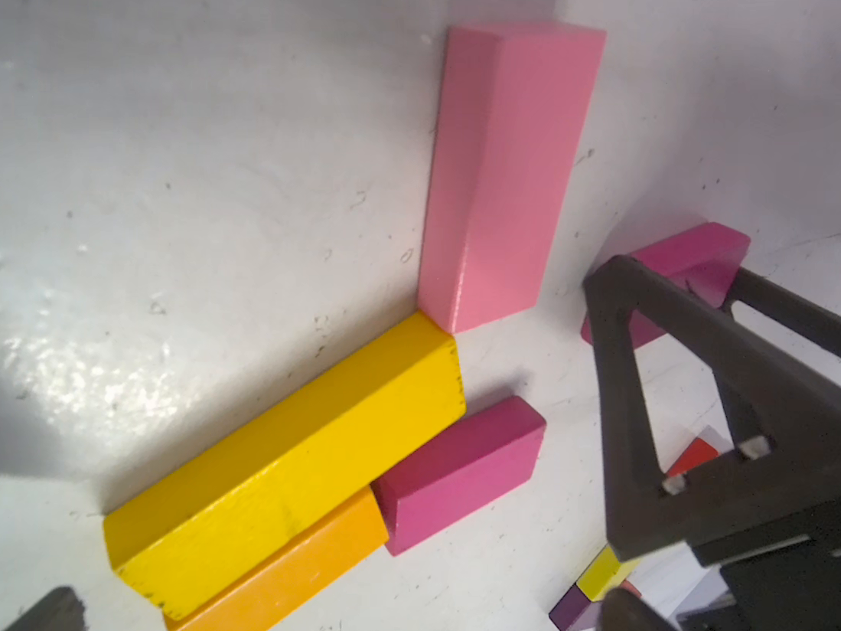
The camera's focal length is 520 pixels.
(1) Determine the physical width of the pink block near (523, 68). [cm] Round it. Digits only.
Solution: 3
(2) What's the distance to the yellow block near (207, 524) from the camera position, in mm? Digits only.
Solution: 113
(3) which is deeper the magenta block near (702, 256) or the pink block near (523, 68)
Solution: magenta block
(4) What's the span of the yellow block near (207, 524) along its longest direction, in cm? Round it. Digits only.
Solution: 9
